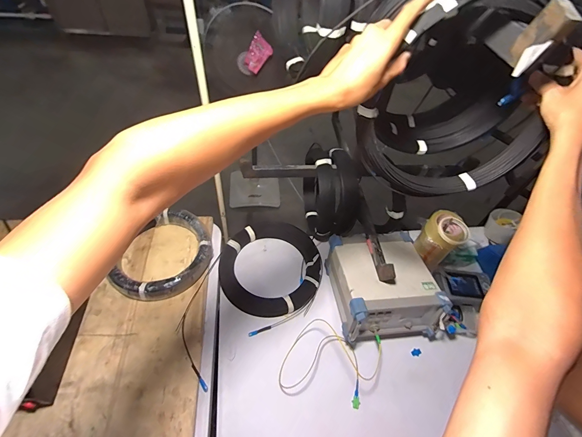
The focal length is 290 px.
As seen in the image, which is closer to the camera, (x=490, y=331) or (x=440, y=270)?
(x=490, y=331)

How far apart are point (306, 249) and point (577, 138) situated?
0.751 meters

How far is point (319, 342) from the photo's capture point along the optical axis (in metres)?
0.848

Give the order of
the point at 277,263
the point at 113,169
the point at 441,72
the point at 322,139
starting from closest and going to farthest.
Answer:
the point at 113,169 < the point at 441,72 < the point at 277,263 < the point at 322,139

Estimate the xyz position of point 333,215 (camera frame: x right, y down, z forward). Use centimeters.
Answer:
(14.0, -1.2, 98.2)

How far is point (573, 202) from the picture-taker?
0.312 m

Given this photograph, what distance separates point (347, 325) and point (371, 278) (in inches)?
5.74

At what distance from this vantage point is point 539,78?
0.420 metres

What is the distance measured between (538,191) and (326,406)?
710 millimetres

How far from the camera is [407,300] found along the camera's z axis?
78.7 centimetres

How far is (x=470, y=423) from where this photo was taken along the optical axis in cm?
23.7

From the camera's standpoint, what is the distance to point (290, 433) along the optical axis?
741 mm

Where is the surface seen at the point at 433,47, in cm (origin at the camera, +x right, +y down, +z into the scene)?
(34.7, -41.6, 71.7)

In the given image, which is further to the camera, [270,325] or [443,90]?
[270,325]

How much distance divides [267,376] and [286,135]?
7.536ft

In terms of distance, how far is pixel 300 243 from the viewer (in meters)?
1.022

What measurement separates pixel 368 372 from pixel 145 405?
23.11 inches

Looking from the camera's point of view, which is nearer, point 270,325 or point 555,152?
point 555,152

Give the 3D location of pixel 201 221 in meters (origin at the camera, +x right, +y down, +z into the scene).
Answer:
(-0.318, 0.012, 1.048)

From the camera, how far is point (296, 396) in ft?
2.583

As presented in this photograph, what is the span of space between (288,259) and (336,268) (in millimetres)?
214

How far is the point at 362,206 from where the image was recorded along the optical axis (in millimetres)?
950

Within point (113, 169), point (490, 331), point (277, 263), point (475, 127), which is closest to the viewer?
point (113, 169)
